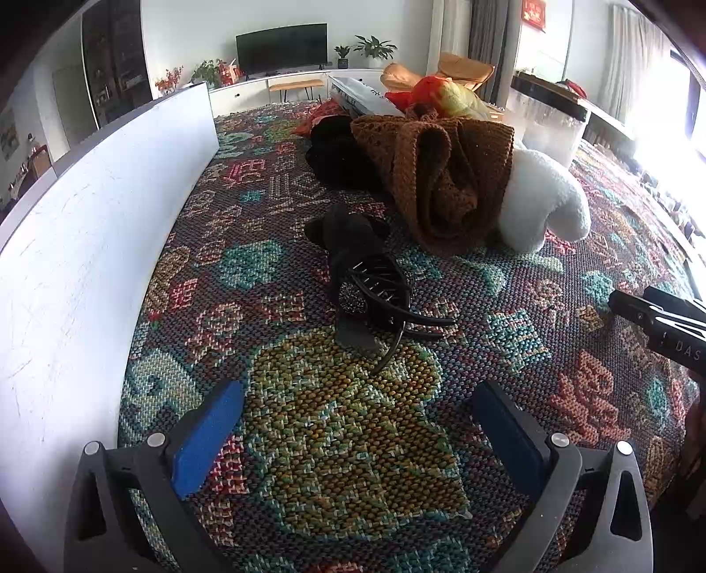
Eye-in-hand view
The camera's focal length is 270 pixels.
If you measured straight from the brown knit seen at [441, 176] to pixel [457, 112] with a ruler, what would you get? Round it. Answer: About 8 cm
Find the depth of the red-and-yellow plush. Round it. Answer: About 15 cm
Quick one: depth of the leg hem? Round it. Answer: Leg hem not visible
